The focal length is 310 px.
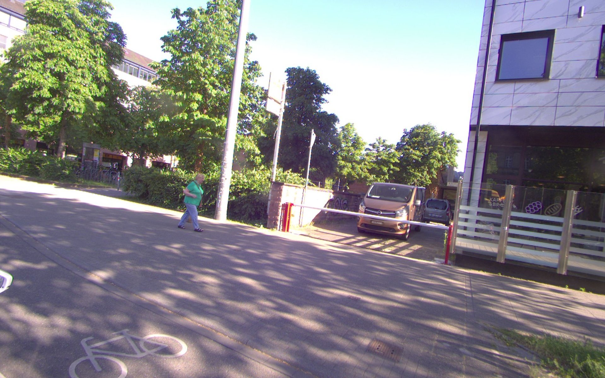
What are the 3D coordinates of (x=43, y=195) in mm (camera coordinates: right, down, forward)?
(-10813, -89, 12909)

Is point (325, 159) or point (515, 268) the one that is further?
point (325, 159)

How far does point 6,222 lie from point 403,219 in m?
10.8

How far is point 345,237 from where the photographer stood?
34.8 feet

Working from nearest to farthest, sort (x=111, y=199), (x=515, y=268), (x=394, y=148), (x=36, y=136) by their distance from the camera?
1. (x=515, y=268)
2. (x=111, y=199)
3. (x=394, y=148)
4. (x=36, y=136)

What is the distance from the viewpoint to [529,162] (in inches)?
477

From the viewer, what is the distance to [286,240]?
877 centimetres

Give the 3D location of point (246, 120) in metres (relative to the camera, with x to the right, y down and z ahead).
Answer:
(-2.69, -3.47, 14.52)

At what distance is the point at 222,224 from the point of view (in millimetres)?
10416

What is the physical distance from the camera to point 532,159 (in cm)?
1210

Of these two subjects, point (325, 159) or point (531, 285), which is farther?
point (325, 159)

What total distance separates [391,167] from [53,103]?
29106 millimetres

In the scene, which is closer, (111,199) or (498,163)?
(498,163)

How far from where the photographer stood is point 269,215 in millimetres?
11440

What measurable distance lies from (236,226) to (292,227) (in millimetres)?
1991

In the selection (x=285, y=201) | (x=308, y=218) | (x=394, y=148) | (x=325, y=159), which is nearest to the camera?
(x=285, y=201)

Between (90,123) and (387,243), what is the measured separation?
755 inches

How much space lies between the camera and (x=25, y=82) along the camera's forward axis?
16958 mm

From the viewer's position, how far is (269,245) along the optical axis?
7.88 m

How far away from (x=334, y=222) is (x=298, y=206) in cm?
383

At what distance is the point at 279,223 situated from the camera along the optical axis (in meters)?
10.5

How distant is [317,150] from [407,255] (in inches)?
596

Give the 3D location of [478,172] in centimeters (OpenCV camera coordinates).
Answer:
(656, -89, 1168)
